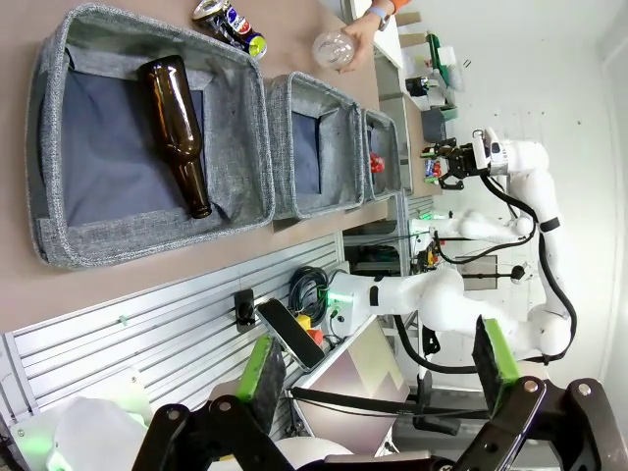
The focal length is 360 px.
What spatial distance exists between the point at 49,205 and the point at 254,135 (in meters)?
0.28

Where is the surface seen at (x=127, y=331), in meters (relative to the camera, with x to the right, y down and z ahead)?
(-0.293, 0.141, 0.493)

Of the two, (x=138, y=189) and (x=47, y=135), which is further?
(x=138, y=189)

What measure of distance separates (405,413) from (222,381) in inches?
14.45

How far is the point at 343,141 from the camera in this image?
0.74 m

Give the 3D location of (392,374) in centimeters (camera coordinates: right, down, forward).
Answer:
(29.4, 50.5, 126.3)

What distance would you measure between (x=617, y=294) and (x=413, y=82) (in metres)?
3.10

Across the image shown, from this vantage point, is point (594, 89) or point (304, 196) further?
point (594, 89)

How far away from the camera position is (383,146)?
40.88 inches

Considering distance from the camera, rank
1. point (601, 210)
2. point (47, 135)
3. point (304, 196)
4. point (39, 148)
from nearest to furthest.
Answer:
point (47, 135)
point (39, 148)
point (304, 196)
point (601, 210)

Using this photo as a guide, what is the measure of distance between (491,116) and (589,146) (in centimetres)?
102.7

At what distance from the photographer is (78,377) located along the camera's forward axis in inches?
15.91

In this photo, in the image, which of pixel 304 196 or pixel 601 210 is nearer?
pixel 304 196

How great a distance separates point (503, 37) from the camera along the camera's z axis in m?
2.60

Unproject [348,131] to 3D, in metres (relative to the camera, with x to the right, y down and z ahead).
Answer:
(0.073, -0.232, 0.732)

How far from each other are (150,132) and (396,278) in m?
0.80

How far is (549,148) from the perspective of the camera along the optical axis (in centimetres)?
274.2

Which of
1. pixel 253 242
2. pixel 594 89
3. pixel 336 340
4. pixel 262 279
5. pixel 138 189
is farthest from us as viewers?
pixel 594 89

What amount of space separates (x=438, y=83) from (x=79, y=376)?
2369 millimetres

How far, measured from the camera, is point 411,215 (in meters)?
2.17

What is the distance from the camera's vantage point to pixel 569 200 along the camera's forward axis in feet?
9.07

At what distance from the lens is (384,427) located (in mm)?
1031

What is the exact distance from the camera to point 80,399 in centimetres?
39.6
